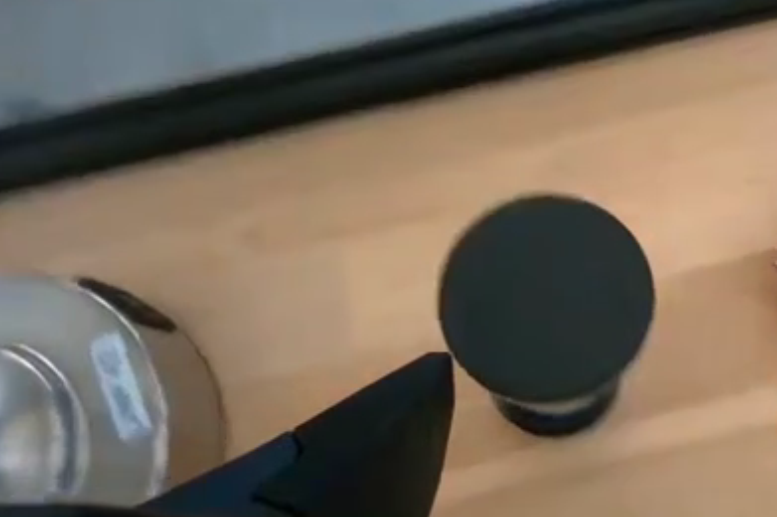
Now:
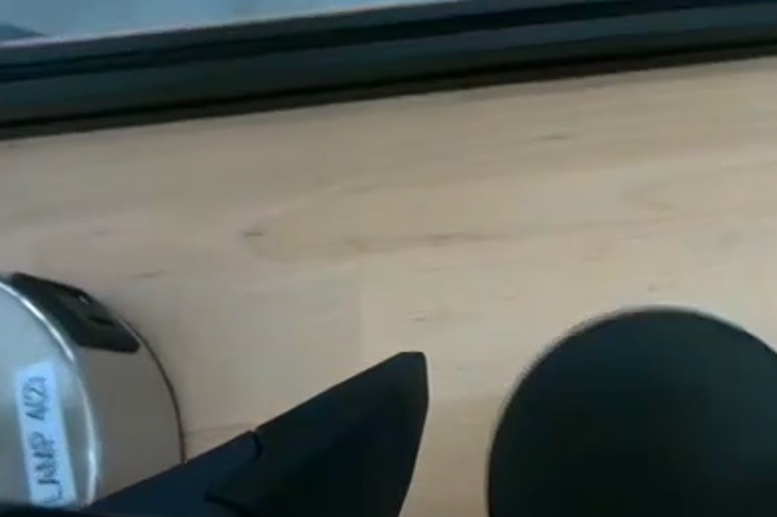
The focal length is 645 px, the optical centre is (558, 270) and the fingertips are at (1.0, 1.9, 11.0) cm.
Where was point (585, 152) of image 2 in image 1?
[508, 138]
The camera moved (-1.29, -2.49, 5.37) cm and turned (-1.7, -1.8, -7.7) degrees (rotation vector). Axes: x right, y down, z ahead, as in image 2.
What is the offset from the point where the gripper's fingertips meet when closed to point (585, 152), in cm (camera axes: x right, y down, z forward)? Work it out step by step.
Same point in image 1: (508, 138)
Lens distortion: small
Without the rotation = (508, 138) rotated by (1.7, 1.8, 7.7) degrees = (548, 114)
Shift in y = 114 - 152 = -38 px
Pixels from centre = 114 - 270 = -156 px
Depth = (focal length * move down - pixels from centre * move ahead) / shift = (645 * (-2.49) - (-156) * 5.37) / (-38) = (-1606.05 - (-837.72)) / (-38) = -768.33 / (-38) = 20.2 cm
Right of the camera = (x - centre x) * depth / focal length = (585 - 558) * 20.2 / 645 = 0.8 cm
Down from the camera = (y - centre y) * depth / focal length = (152 - 270) * 20.2 / 645 = -3.7 cm
From the fingertips = (right, down, depth) - fingertips = (0.8, -3.7, 20.2) - (1.0, 1.9, 11.0) = (-0.2, -5.6, 9.2) cm
Between the fingers? no
